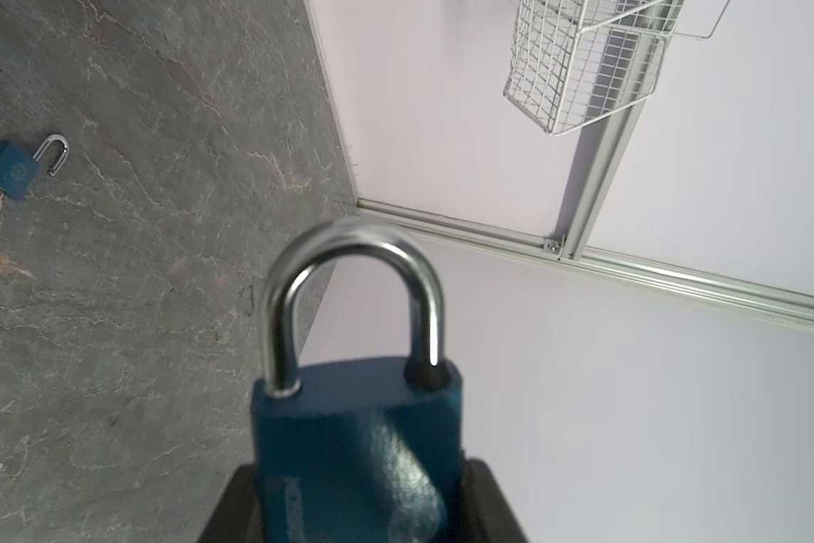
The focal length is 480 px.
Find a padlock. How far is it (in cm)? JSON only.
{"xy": [353, 424], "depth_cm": 7.9}
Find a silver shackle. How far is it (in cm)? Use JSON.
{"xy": [343, 237], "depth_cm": 7.6}
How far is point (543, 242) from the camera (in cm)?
86.1
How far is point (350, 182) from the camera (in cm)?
86.2
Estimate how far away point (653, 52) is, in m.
0.48
